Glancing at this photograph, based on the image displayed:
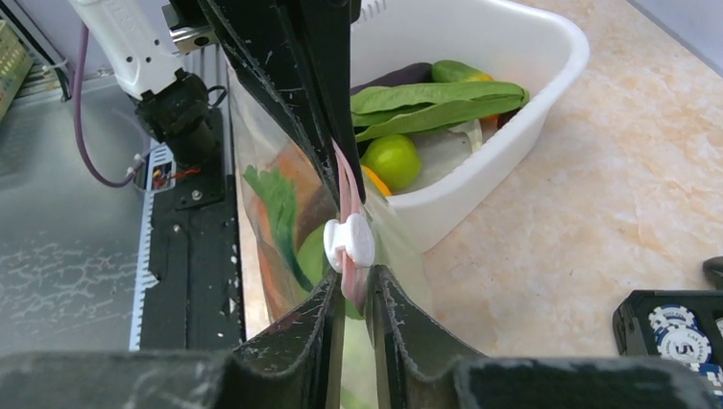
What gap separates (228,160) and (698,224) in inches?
23.85

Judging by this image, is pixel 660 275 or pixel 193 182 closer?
pixel 660 275

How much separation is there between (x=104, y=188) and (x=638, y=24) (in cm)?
88.2

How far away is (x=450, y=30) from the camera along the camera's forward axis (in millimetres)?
578

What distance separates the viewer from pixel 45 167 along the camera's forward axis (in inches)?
26.48

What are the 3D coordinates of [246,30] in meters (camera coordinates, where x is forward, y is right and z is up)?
(0.126, -0.034, 0.052)

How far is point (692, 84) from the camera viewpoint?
577 millimetres

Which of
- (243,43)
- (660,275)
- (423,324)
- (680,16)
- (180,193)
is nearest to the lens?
(423,324)

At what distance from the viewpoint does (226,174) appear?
60.7 centimetres

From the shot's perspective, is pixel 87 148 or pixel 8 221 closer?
pixel 8 221

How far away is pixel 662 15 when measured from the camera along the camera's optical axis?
68.3 cm

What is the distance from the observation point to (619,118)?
1.837 feet

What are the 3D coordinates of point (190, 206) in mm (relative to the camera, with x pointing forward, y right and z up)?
(571, -233, -4)

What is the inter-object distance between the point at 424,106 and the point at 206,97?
0.944ft

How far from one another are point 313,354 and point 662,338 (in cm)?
38.3

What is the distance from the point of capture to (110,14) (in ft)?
1.41

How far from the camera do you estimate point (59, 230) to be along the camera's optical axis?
0.58 m

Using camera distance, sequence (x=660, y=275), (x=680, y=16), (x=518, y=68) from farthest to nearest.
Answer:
1. (x=680, y=16)
2. (x=518, y=68)
3. (x=660, y=275)

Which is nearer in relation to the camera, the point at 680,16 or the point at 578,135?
the point at 578,135

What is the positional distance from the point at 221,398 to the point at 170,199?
0.61m

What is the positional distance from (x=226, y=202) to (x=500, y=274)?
369 mm

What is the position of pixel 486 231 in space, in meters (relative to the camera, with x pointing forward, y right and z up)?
(0.486, 0.147, -0.032)

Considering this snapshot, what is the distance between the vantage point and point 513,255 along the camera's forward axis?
0.46 meters
